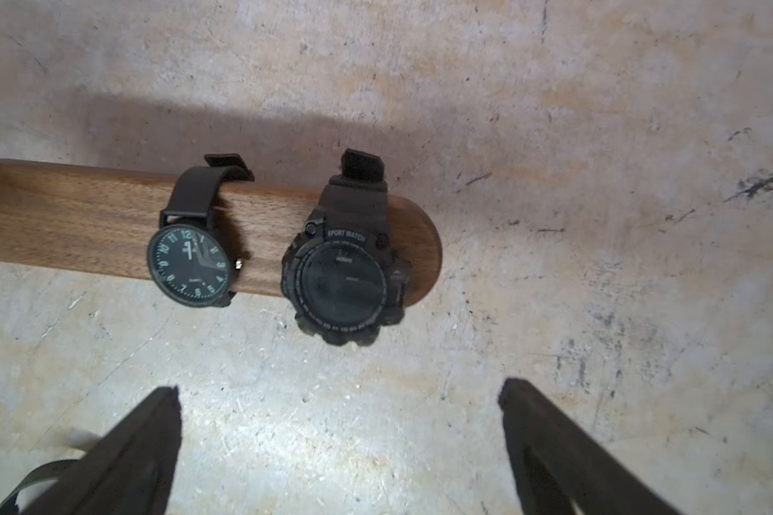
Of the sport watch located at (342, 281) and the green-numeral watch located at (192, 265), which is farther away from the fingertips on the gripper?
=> green-numeral watch
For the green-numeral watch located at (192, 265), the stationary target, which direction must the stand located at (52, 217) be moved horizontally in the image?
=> right
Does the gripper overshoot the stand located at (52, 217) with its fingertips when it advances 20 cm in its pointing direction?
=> yes
